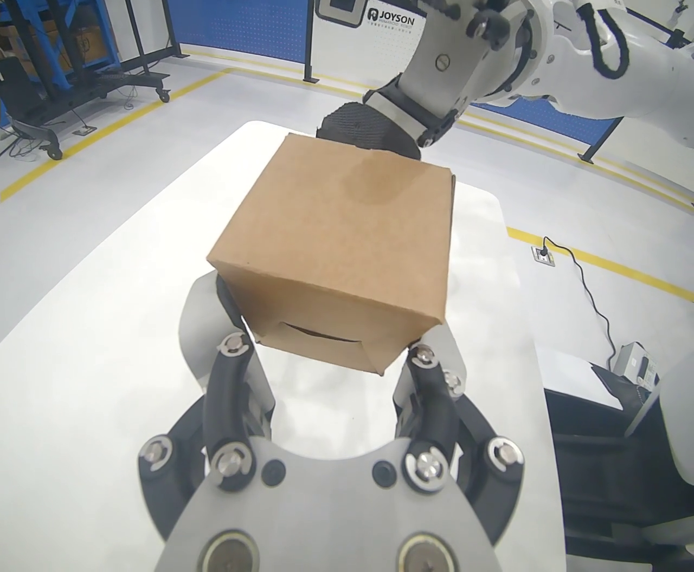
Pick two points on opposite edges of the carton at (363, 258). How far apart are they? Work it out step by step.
Physical size ≈ 8.1 cm
Endpoints: (227, 224), (446, 279)
Size in the image = √((446 - 227)² + (279 - 224)²) = 226 px
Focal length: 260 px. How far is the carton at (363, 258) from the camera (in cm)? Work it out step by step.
Distance from the camera = focal length × physical size / size in the image = 260 × 8.1 / 226 = 9.3 cm
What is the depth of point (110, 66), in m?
2.00
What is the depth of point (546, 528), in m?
0.22
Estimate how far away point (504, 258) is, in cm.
44.7
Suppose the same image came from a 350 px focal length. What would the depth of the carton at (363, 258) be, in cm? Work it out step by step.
Distance from the camera = focal length × physical size / size in the image = 350 × 8.1 / 226 = 12.5 cm
